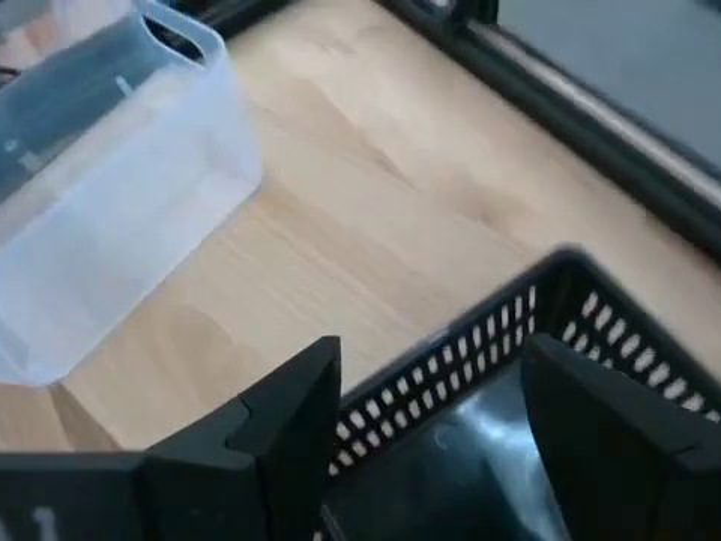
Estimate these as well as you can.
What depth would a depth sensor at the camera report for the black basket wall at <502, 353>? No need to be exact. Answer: The black basket wall at <502, 353> sits about 9 inches away.
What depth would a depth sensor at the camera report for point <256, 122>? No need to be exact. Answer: Point <256, 122> sits about 15 inches away.
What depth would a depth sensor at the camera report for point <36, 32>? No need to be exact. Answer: Point <36, 32> sits about 19 inches away.
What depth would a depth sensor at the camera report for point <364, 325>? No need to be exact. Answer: Point <364, 325> sits about 11 inches away.
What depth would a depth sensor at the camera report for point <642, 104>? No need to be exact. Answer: Point <642, 104> sits about 53 inches away.
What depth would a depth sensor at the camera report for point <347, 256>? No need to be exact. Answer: Point <347, 256> sits about 12 inches away.
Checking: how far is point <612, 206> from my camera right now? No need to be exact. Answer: Close to 12 inches.
